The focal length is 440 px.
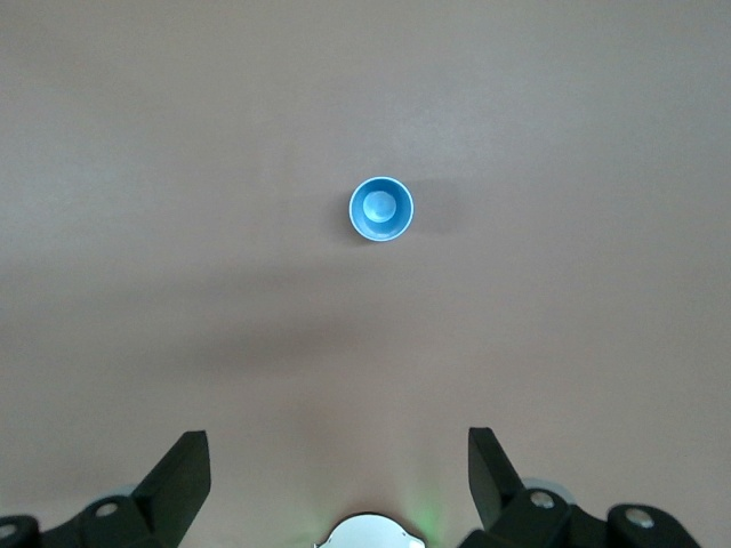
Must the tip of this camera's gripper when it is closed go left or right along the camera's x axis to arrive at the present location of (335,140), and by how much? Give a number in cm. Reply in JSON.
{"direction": "left", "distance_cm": 3.6}

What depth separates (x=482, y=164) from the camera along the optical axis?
61.8cm

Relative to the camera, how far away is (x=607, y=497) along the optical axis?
0.71m

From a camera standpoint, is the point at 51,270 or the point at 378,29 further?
the point at 51,270

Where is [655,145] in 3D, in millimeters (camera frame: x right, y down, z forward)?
(396, -180, 604)

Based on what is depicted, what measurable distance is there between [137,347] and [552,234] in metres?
0.65

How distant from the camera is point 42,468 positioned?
73.5 centimetres

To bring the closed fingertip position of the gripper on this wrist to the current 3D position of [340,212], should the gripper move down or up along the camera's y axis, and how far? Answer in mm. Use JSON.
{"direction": "up", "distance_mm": 150}

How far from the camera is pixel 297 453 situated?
2.343ft

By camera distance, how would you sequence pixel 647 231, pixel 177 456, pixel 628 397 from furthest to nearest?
pixel 628 397 → pixel 647 231 → pixel 177 456

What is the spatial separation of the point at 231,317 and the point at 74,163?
0.32 meters

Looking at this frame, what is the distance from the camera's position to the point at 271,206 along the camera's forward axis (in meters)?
0.64

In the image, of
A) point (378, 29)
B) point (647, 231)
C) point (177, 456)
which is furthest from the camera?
point (647, 231)

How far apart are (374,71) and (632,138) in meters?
0.37

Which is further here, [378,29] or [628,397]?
[628,397]

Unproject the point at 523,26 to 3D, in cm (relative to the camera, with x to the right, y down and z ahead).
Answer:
(20.5, -32.9, 57.9)

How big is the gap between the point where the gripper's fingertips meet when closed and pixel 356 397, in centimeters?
54.5

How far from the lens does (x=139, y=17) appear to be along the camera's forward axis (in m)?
0.59

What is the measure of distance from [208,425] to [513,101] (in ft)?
2.20

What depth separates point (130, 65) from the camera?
0.60m

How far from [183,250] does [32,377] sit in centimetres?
33.6

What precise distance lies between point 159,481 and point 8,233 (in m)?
0.73

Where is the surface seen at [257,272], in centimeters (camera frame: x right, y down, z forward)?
(-16.5, -0.5, 65.8)

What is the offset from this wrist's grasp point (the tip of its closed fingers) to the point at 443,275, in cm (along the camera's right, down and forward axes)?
(12.1, -6.0, 48.7)

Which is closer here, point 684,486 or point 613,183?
point 613,183

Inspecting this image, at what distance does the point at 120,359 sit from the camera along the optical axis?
0.69m

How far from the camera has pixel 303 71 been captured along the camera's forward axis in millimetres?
600
